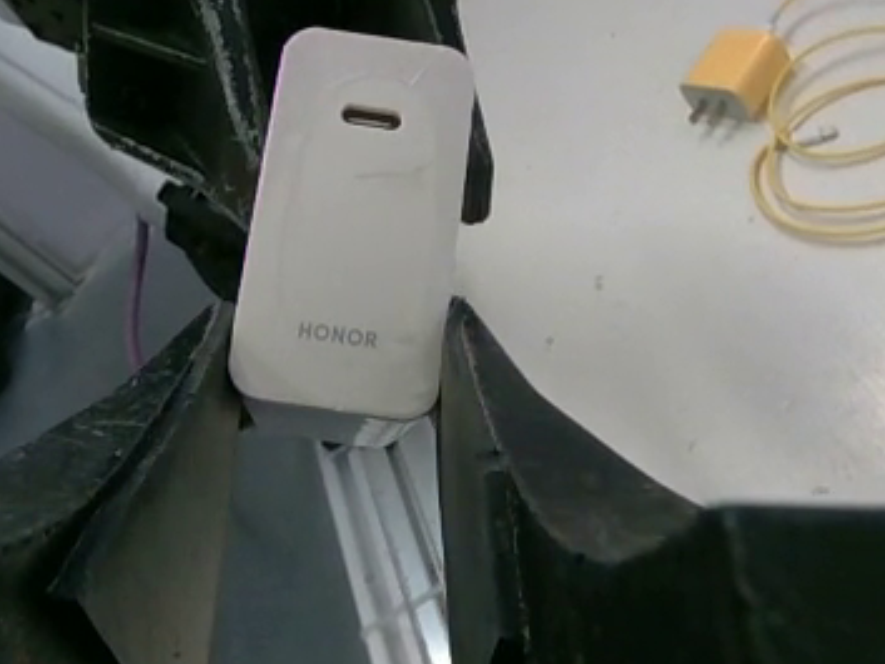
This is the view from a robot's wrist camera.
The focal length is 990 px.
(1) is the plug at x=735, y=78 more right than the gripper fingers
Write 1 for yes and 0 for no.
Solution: 1
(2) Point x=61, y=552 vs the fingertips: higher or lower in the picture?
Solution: lower
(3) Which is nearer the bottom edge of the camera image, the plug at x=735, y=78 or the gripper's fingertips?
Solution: the gripper's fingertips
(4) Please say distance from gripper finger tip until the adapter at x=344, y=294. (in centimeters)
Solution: around 1.6cm
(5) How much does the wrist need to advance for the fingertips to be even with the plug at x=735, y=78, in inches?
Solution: around 12.1in
